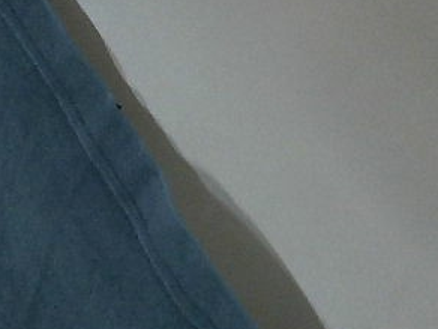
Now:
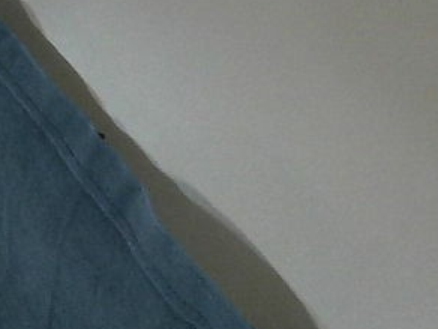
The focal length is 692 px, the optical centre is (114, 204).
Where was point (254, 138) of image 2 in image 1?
[290, 137]
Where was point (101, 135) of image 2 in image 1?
[118, 107]
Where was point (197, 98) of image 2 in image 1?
[231, 82]
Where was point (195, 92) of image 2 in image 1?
[230, 75]
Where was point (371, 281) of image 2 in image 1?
[402, 311]
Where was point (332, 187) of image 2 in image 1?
[372, 203]
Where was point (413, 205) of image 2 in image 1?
out of view
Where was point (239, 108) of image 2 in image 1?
[277, 101]
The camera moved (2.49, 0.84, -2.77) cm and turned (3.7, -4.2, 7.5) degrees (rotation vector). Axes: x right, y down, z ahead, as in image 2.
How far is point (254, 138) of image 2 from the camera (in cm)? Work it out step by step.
Same point in image 1: (290, 137)
Lens distortion: small
Corrected for the turn = (290, 137) rotated by (-3.7, 4.2, -7.5) degrees = (336, 155)
Disparity in x = 336 − 254 = 82 px
Pixels from centre = 336 − 114 = 222 px
Depth = (focal length × move right − pixels from centre × move ahead) / disparity = (692 × 2.49 − 222 × (-2.77)) / 82 = (1723.08 − (-614.94)) / 82 = 2338.02 / 82 = 28.5 cm
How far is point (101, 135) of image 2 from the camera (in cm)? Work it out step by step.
Same point in image 1: (118, 107)
Lens distortion: small
Corrected for the turn = (118, 107) rotated by (-3.7, 4.2, -7.5) degrees = (159, 149)
Disparity in x = 159 − 101 = 58 px
Pixels from centre = 159 − 114 = 45 px
Depth = (focal length × move right − pixels from centre × move ahead) / disparity = (692 × 2.49 − 45 × (-2.77)) / 58 = (1723.08 − (-124.65)) / 58 = 1847.73 / 58 = 31.9 cm
